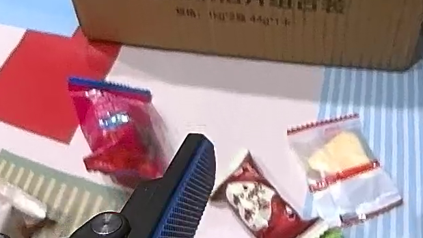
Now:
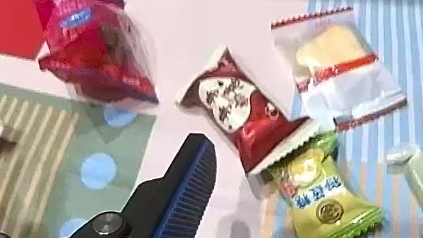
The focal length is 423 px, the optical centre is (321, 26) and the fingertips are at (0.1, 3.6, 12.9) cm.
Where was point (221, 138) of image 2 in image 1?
[245, 232]
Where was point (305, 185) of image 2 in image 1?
out of view
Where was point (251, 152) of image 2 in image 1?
out of view
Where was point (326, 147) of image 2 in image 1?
out of view
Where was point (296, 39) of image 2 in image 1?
[308, 143]
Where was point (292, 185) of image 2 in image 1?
out of view
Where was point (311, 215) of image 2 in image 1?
out of view
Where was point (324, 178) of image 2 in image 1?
out of view
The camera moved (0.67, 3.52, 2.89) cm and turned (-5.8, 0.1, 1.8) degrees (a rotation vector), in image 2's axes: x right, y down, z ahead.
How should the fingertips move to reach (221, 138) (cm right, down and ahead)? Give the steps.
In image 1: (245, 232)
Lens distortion: too large to triangulate
Estimated depth ≈ 17.1 cm
Right of the camera ≈ -4.3 cm
Down from the camera ≈ 4.7 cm
From the fingertips = (right, down, depth) - fingertips = (-4.3, 4.7, 17.1) - (0.1, 3.6, 12.9) = (-4.4, 1.1, 4.2) cm
Between the fingers? no
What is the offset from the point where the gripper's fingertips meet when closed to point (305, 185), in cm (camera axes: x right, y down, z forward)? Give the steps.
In image 1: out of view, so can't triangulate
Estimated depth ≈ 14.6 cm
Right of the camera ≈ -0.6 cm
Down from the camera ≈ 5.8 cm
From the fingertips = (right, down, depth) - fingertips = (-0.6, 5.8, 14.6) - (0.1, 3.6, 12.9) = (-0.7, 2.2, 1.7) cm
Between the fingers? no
